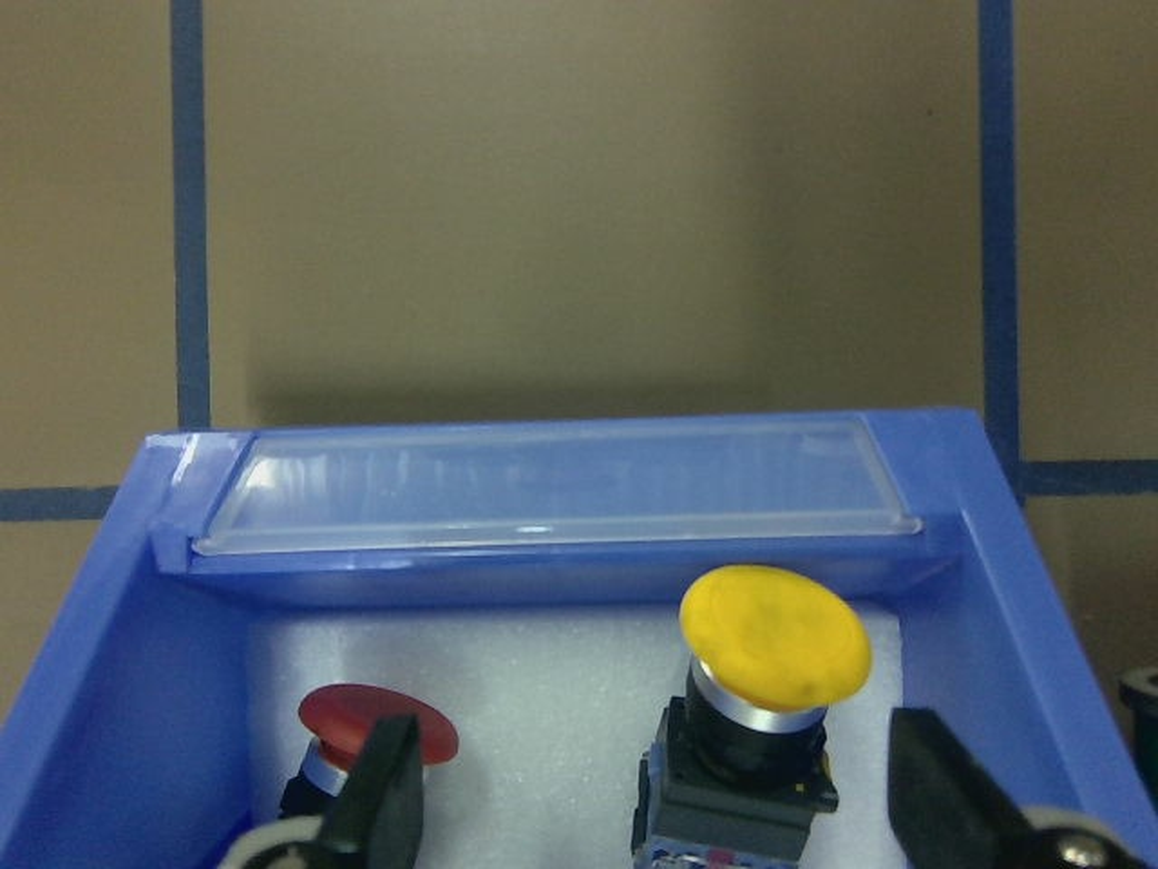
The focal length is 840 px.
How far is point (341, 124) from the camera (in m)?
0.25
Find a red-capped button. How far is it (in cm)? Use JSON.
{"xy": [339, 714], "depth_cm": 19.1}
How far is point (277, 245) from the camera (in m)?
0.25
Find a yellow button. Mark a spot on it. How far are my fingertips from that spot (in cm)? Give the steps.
Where the fingertips would meet: at (648, 738), depth ≈ 16.0 cm
Yellow button: at (778, 641), depth ≈ 16.2 cm
Ahead = object depth - fingertip depth = 16.2 - 16.0 = 0.2 cm
Right of the fingertips ≈ 2.5 cm
Down from the fingertips ≈ -1.8 cm
Total distance = √(ahead² + right² + down²) = √(0.2² + 2.5² + (-1.8)²) = 3.1 cm
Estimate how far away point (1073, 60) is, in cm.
24.4
